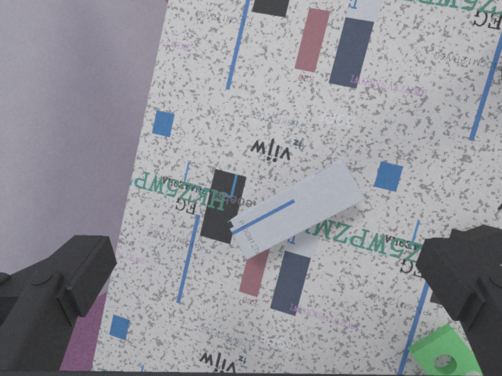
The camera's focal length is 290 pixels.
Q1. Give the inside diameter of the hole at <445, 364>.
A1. ~20 mm

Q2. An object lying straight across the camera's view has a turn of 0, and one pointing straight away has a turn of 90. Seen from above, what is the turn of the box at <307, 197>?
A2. ~29°

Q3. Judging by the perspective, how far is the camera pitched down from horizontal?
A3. ~81°

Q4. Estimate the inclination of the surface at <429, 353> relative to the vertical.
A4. ~90°

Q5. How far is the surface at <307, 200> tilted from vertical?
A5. ~90°

